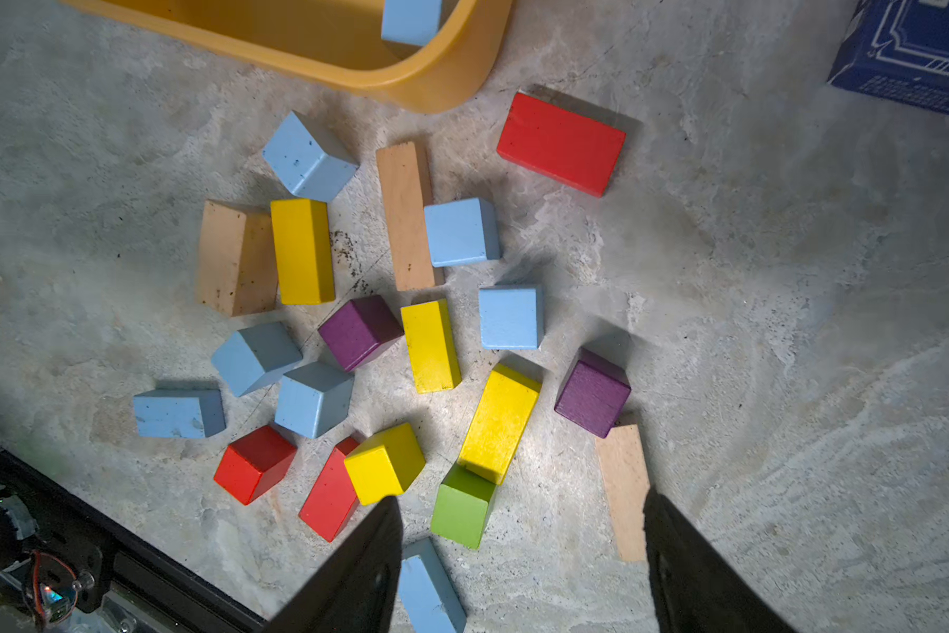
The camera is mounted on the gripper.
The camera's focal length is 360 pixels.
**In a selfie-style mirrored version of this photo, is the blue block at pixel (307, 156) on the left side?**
No

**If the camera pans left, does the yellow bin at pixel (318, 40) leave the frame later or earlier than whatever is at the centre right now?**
Later

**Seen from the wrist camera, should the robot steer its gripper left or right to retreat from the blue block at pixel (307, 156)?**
Right

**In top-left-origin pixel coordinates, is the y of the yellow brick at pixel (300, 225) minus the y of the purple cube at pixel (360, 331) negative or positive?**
Negative

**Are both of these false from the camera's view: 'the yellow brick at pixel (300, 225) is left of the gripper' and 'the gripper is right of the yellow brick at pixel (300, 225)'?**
No

